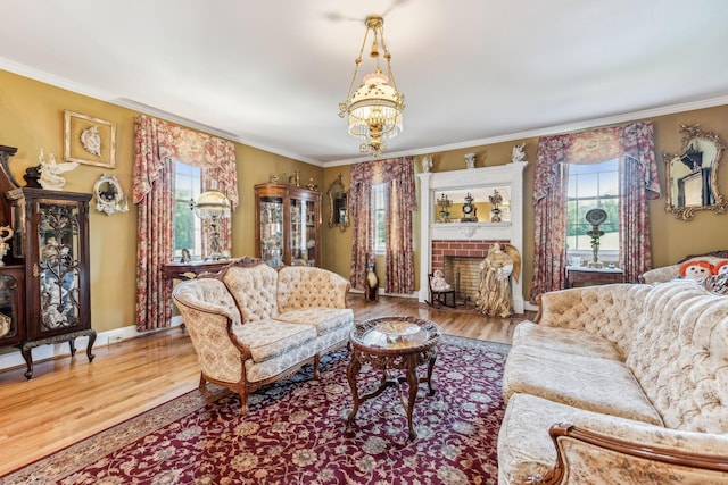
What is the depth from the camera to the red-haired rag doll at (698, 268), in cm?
366.3
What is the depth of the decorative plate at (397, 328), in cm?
247.3
